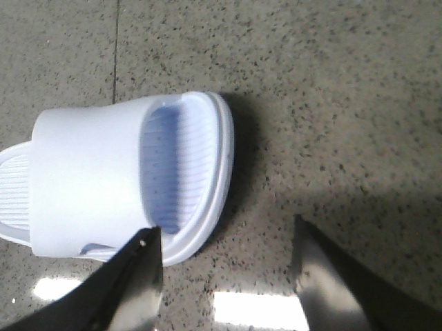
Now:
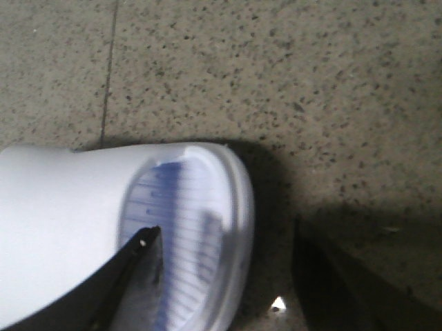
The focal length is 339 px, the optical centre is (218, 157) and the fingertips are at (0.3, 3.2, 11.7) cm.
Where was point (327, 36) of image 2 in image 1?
[273, 14]
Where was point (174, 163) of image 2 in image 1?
[174, 105]
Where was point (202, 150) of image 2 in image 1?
[195, 92]
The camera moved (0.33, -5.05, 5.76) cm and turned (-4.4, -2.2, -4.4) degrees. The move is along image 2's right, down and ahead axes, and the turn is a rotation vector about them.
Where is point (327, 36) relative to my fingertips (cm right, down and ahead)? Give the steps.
In image 1: (273, 14)
Lens distortion: small
Without the rotation = (273, 14) rotated by (4.4, 2.2, 4.4) degrees = (301, -14)
Parallax in y = -14 - 36 = -50 px
Pixels from centre = -14 - 157 = -171 px
Depth = (focal length × move down - pixels from centre × move ahead) / parallax = (339 × (-5.05) - (-171) × 5.76) / (-50) = (-1711.95 - (-984.96)) / (-50) = -726.99 / (-50) = 14.5 cm
Right of the camera = (x - centre x) × depth / focal length = (327 - 218) × 14.5 / 339 = 4.7 cm
Down from the camera = (y - centre y) × depth / focal length = (36 - 157) × 14.5 / 339 = -5.2 cm
Offset = (right, down, depth) - fingertips = (4.7, -5.2, 14.5) - (0.3, 3.2, 11.7) = (4.4, -8.4, 2.8) cm
Would closing now pinch that exact spot? no
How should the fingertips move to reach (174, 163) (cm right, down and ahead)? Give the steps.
In image 1: (174, 105)
Lens distortion: small
Without the rotation = (174, 105) rotated by (4.4, 2.2, 4.4) degrees = (192, 75)
Parallax in y = 75 - 163 = -88 px
Pixels from centre = 75 - 157 = -82 px
Depth = (focal length × move down - pixels from centre × move ahead) / parallax = (339 × (-5.05) - (-82) × 5.76) / (-88) = (-1711.95 - (-472.32)) / (-88) = -1239.63 / (-88) = 14.1 cm
Right of the camera = (x - centre x) × depth / focal length = (174 - 218) × 14.1 / 339 = -1.8 cm
Down from the camera = (y - centre y) × depth / focal length = (163 - 157) × 14.1 / 339 = 0.2 cm
Offset = (right, down, depth) - fingertips = (-1.8, 0.2, 14.1) - (0.3, 3.2, 11.7) = (-2.1, -3.0, 2.4) cm
Would closing now pinch that exact spot? no
